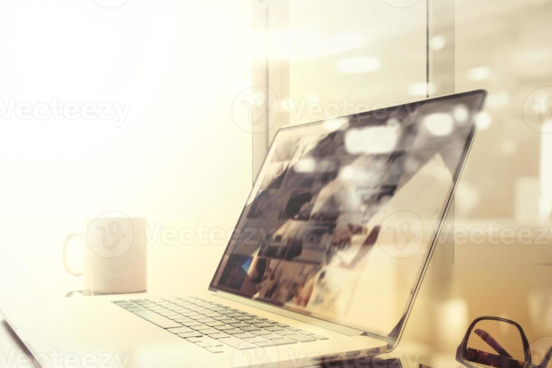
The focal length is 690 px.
**I'd like to know which is nearer the camera: the laptop keyboard seen at (215, 324) or the white coffee mug seen at (112, 255).**
the laptop keyboard

**From where the camera sits, does pixel (549, 302) lie nearer than pixel (66, 146)?**
yes

**Less than 100 centimeters between the lens and pixel (363, 213)?**
yes

**Where along the depth axis is pixel (439, 278), counting from the camera?**
around 68.4 centimeters

**How far off is the laptop keyboard seen at (215, 324) from the white coffee mug seen at (112, 255)?**
around 28.4 centimeters

**Measure pixel (439, 278) to pixel (363, 213), straight line.**
around 16.3 centimeters

